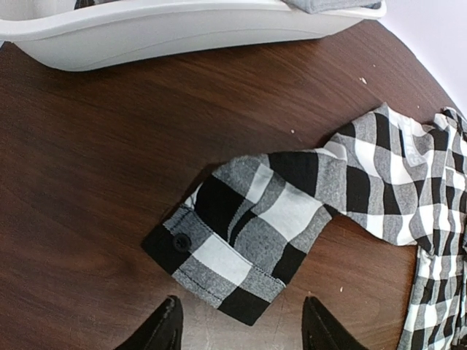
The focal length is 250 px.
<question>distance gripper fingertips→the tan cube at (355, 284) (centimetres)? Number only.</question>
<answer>not in the image</answer>
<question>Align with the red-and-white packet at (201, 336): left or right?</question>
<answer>not in the image</answer>
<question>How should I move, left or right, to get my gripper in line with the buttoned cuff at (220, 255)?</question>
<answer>left</answer>
